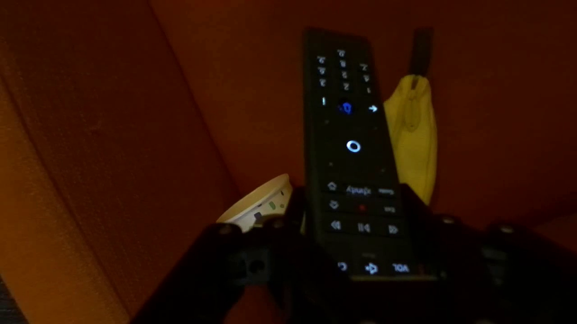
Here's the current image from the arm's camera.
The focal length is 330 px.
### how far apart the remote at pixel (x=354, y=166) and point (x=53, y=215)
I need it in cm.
19.3 cm

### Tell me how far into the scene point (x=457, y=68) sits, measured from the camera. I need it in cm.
31.2 cm

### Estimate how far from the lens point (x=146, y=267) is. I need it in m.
0.250 m

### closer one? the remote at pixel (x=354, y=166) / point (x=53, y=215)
The remote at pixel (x=354, y=166)

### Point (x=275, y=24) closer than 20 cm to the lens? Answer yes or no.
No

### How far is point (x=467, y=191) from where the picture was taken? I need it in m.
0.326 m

